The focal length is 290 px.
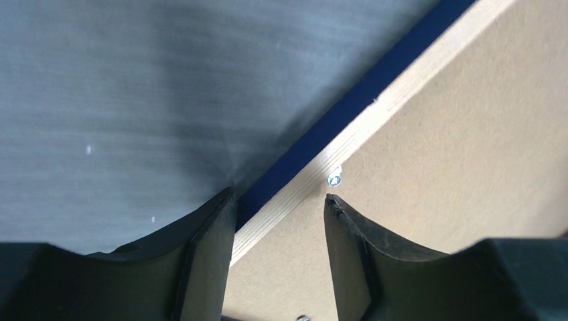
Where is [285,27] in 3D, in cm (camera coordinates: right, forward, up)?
(0.0, 11.7, 5.4)

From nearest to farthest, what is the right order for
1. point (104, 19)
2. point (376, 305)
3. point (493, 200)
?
point (376, 305), point (104, 19), point (493, 200)

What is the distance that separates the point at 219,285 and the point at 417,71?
126 millimetres

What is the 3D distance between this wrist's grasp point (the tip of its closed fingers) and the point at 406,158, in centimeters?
8.4

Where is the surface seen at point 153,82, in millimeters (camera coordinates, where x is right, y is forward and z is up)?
(-51, 112, 31)

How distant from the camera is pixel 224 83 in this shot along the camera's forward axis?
12.1 centimetres

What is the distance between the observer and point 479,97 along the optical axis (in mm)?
169

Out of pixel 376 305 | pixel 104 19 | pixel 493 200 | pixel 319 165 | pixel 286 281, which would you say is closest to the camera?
pixel 376 305

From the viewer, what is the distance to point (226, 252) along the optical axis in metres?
0.12

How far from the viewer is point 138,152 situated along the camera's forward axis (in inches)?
4.89

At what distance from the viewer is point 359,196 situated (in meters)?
0.18

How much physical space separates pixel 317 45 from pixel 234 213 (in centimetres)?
8.8

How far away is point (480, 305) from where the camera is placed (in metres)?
0.03

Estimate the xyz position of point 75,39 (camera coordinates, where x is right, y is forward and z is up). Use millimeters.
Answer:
(-71, 97, 41)

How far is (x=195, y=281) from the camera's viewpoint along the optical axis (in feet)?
0.27

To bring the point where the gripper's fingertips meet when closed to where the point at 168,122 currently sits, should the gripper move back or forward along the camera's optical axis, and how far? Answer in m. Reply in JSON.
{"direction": "back", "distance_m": 0.028}

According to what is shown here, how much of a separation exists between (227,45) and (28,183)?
9.8 centimetres

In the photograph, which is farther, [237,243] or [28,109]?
[237,243]

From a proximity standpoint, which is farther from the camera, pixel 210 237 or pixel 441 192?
pixel 441 192

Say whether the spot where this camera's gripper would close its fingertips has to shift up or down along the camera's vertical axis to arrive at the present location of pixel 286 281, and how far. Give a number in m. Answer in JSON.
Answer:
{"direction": "down", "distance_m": 0.063}

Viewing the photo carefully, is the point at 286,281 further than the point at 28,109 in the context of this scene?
Yes

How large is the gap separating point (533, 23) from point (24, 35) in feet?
0.75

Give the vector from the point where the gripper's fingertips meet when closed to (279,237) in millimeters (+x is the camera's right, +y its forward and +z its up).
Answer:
(1, 22, -27)

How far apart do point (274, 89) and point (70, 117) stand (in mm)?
81

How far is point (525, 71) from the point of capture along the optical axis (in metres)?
0.17

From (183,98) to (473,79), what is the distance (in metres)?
0.15

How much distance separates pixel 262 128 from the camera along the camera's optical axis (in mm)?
138
